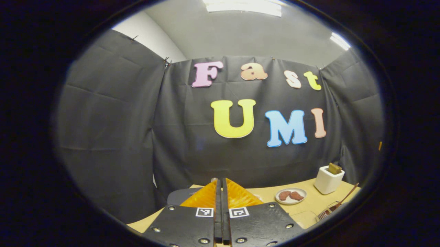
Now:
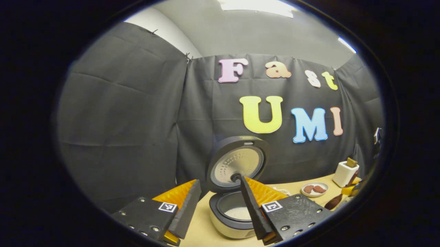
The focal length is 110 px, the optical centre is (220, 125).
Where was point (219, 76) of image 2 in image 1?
[193, 81]
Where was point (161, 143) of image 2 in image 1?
[138, 148]
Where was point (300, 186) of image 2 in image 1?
[276, 191]
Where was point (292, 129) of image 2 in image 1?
[266, 133]
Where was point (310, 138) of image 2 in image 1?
[286, 142]
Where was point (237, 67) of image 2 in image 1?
[211, 70]
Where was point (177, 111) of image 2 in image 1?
[153, 116]
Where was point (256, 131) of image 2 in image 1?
[227, 136]
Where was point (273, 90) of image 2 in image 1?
[246, 93]
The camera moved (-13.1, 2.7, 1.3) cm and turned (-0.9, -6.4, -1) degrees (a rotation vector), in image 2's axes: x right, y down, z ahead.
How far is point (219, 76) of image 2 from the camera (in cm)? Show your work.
Match in image 1: (193, 81)
Lens distortion: too large to triangulate
Estimated depth ≈ 91.8 cm
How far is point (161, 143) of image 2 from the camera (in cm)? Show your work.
Match in image 1: (138, 148)
Lens distortion: too large to triangulate
Estimated depth ≈ 70.8 cm
